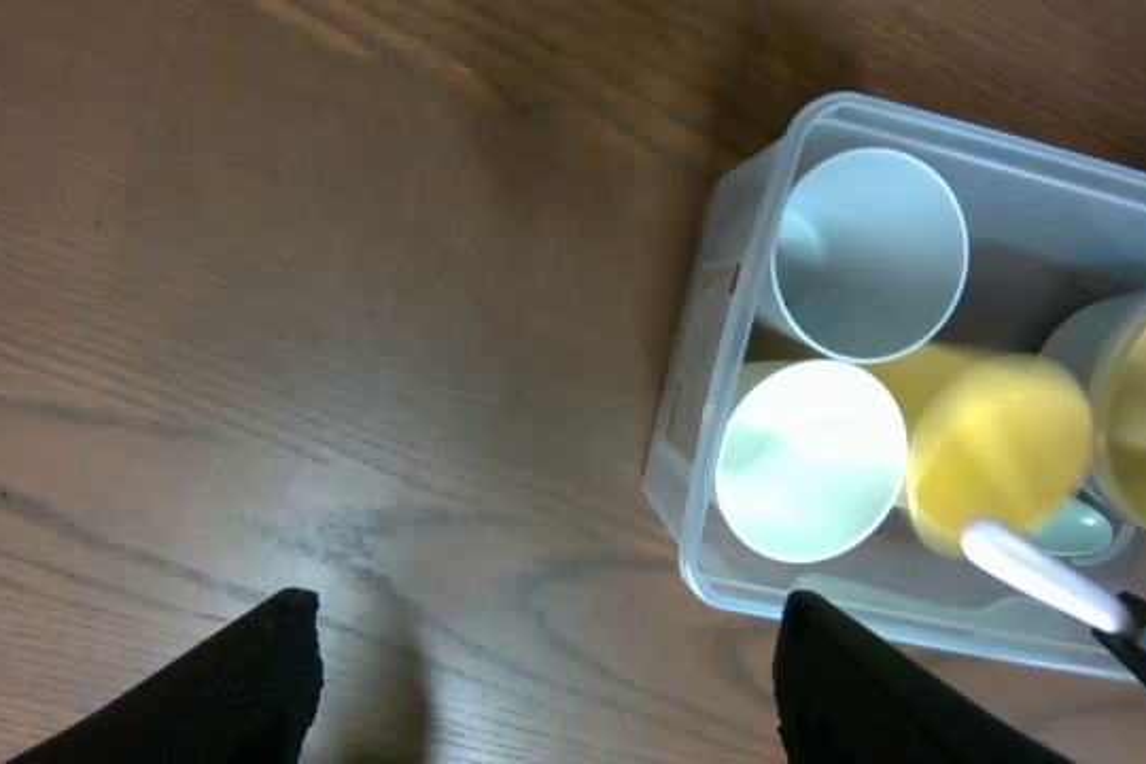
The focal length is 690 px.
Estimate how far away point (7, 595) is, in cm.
31.1
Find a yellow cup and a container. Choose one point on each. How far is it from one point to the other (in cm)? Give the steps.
Yellow cup: at (992, 406), depth ≈ 27.4 cm
Container: at (1091, 232), depth ≈ 29.7 cm
Gap in the image plane ≈ 9.5 cm
Depth gap = 29.7 − 27.4 = 2.3 cm
Total distance = √(gap in the image plane² + depth gap²) = √(9.5² + 2.3²) = 9.8 cm
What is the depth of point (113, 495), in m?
0.311
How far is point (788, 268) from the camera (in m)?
0.332
